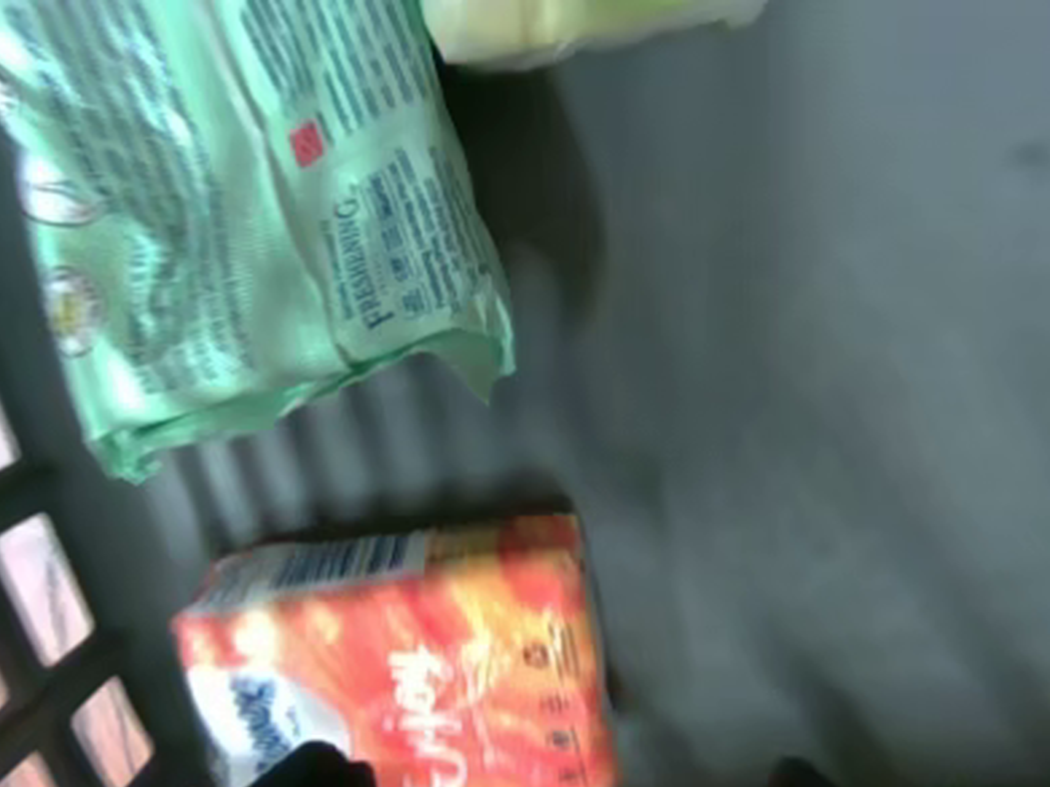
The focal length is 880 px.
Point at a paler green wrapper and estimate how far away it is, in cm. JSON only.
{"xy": [264, 251], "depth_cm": 12.6}
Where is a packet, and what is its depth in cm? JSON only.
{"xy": [396, 645], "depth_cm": 15.5}
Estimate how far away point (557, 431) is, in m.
0.165
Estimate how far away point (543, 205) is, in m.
0.150
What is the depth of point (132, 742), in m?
0.171
